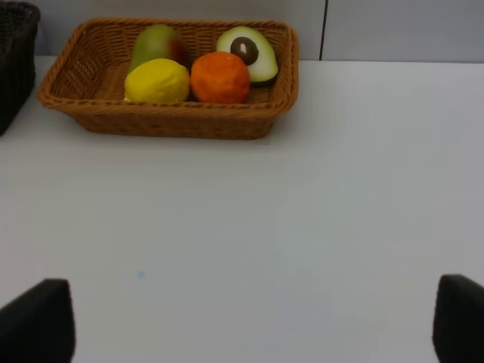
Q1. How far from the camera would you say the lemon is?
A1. approx. 52.7 centimetres

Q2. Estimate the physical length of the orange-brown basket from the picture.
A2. approx. 29.7 centimetres

